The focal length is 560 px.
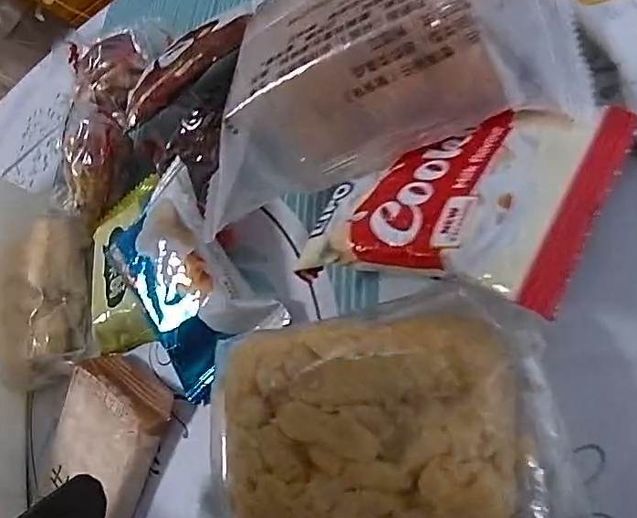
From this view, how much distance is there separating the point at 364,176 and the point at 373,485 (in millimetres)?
89

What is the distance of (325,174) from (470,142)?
4.7 cm

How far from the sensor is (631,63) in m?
0.133

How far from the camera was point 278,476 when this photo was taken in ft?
0.460

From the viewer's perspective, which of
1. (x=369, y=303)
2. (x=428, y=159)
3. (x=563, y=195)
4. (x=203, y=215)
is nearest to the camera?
(x=563, y=195)

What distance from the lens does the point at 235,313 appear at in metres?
0.185

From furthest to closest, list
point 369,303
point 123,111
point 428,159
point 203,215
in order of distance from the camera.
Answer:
point 123,111
point 203,215
point 369,303
point 428,159

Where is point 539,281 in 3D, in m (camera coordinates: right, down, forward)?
(0.048, 0.004, 0.115)

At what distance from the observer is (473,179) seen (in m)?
0.134

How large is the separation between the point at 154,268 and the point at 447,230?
111 millimetres

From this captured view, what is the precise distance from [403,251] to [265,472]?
70 millimetres

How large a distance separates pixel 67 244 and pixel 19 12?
1.327 meters

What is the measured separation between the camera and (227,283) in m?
0.187

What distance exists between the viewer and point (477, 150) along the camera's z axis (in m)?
0.139

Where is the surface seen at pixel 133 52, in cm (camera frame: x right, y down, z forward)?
(-9.8, -11.3, 27.3)

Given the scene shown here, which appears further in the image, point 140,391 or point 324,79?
point 140,391

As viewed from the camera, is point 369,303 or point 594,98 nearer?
point 594,98

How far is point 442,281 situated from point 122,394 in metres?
0.142

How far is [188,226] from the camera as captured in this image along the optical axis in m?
0.194

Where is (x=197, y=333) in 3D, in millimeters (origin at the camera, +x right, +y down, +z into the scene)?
(-42, 25, 188)

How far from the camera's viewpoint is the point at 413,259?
0.432 ft

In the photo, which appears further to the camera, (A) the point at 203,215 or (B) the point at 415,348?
(A) the point at 203,215

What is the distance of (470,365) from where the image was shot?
12.1cm
